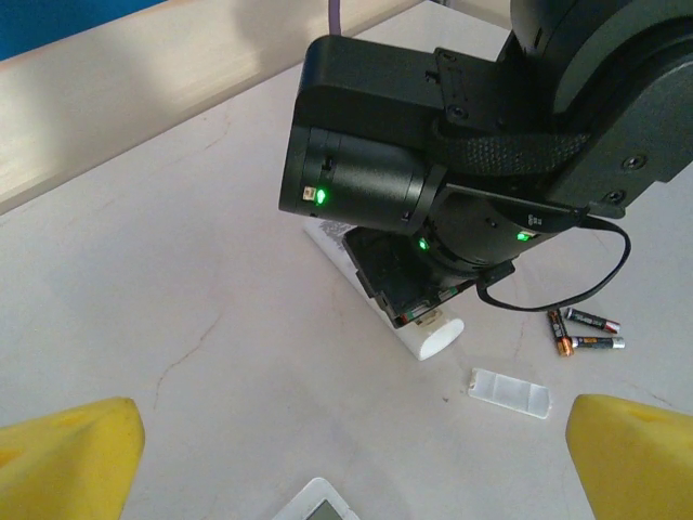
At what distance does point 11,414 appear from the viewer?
1.086 ft

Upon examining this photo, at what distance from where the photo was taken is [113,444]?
0.084 metres

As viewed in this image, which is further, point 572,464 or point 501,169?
point 572,464

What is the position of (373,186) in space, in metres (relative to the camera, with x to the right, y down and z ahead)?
(0.010, -0.027, 0.161)

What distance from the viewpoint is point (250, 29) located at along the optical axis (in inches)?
22.71

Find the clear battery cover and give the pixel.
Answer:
(511, 391)

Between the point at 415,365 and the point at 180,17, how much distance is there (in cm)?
47.9

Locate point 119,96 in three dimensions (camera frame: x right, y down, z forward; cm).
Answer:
(-27.2, -19.4, 50.5)

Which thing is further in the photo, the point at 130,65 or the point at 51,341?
the point at 130,65

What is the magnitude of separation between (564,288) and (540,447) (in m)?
0.147

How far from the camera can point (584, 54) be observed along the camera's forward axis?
0.116 metres

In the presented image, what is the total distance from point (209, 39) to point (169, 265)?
1.039ft

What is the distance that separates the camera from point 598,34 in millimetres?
111

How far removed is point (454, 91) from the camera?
0.152 metres

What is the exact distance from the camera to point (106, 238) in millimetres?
437

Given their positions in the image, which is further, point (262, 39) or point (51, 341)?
point (262, 39)

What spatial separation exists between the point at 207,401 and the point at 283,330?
0.268 feet

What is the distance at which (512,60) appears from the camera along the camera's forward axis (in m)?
0.172
